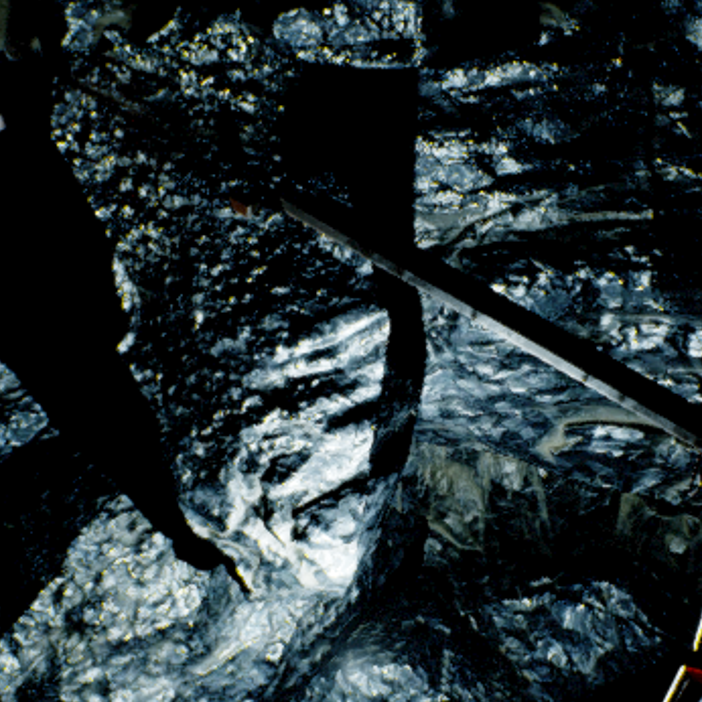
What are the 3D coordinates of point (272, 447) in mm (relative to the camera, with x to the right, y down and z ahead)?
(-644, 835, 5574)

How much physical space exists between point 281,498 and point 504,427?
273 cm

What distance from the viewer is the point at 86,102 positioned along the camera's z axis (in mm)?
3789

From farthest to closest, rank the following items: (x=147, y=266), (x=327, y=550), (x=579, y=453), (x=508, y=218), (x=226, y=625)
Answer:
(x=226, y=625)
(x=579, y=453)
(x=327, y=550)
(x=508, y=218)
(x=147, y=266)

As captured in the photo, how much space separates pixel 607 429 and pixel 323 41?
5015 millimetres

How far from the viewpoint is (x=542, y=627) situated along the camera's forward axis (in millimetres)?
9257

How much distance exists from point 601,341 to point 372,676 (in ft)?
19.3

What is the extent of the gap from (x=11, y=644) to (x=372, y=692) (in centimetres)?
453

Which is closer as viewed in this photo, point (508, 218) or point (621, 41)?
point (621, 41)

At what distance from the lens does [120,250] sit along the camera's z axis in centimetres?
447

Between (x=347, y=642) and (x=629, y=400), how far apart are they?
23.6 ft

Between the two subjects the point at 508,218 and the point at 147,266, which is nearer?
the point at 147,266

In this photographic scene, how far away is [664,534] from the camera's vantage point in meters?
8.59

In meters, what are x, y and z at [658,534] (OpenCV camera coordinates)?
(4.41, 2.62, 8.65)

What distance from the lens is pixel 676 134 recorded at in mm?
4655

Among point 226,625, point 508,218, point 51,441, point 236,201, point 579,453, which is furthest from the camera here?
point 226,625

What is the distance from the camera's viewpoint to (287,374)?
5127 mm

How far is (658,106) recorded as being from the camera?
4.60 meters

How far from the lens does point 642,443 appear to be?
21.9ft

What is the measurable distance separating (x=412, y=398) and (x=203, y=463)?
205 cm

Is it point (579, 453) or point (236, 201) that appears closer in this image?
point (236, 201)

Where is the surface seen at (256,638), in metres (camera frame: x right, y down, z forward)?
(-1.24, 3.84, 8.50)

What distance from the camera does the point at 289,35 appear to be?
3.42m
